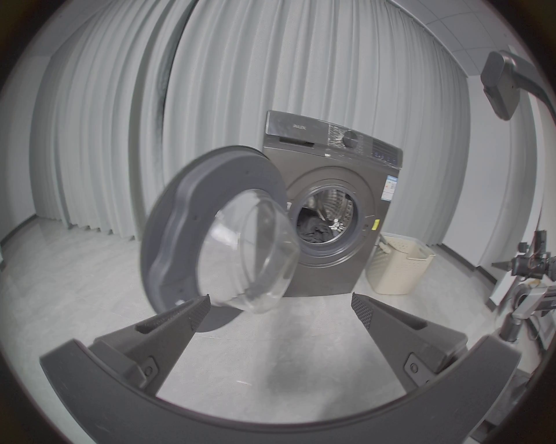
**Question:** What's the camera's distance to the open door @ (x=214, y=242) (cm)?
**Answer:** Approximately 23.1 centimeters.

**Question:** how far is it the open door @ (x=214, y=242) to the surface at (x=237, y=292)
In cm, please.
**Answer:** The distance is about 9.6 centimeters.

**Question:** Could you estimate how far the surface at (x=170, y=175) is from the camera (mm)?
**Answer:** Somewhere near 905 millimeters.

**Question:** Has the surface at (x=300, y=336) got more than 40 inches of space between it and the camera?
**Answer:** No.

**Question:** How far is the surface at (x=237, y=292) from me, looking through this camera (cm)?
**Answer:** Depth: 24.3 centimeters.

